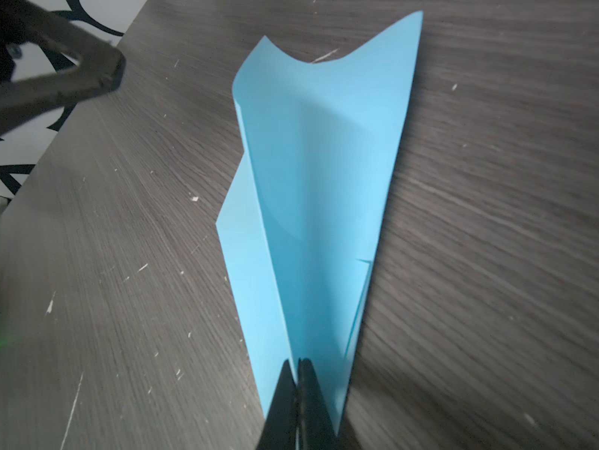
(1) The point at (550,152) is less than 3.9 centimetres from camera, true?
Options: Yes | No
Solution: No
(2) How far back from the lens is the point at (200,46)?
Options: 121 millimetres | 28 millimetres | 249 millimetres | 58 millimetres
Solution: 249 millimetres
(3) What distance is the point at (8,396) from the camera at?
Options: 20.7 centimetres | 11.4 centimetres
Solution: 20.7 centimetres
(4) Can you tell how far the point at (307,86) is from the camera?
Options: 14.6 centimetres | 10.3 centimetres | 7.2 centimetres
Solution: 14.6 centimetres
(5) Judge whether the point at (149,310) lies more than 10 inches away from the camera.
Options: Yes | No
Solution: No
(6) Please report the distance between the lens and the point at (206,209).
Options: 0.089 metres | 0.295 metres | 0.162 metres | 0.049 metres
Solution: 0.162 metres
